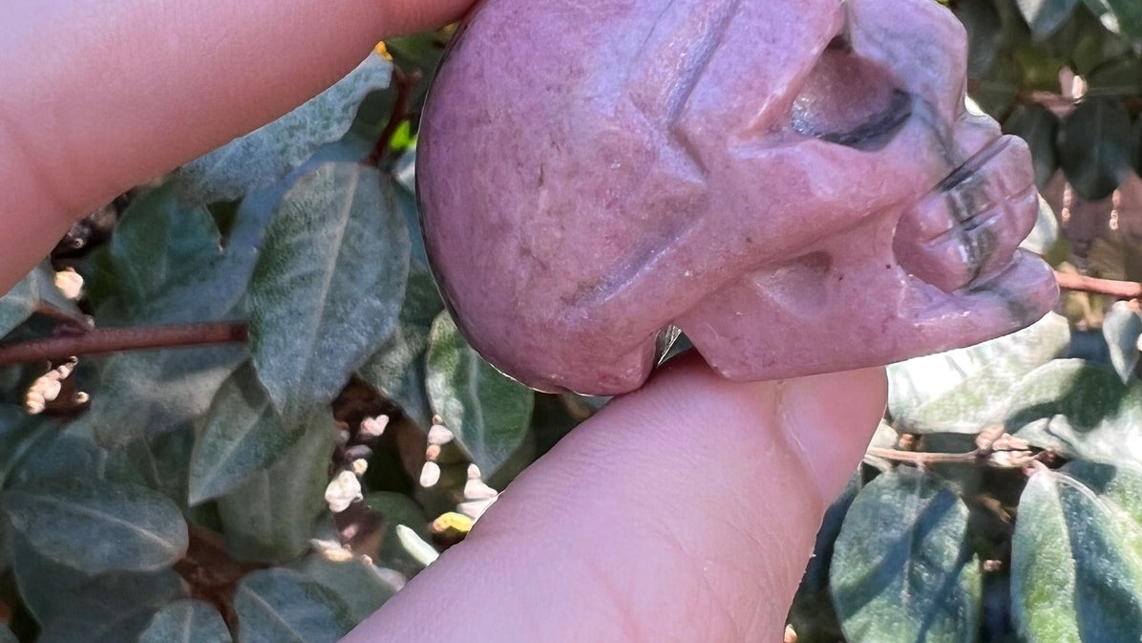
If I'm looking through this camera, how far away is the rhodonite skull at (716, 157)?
16.7 centimeters.
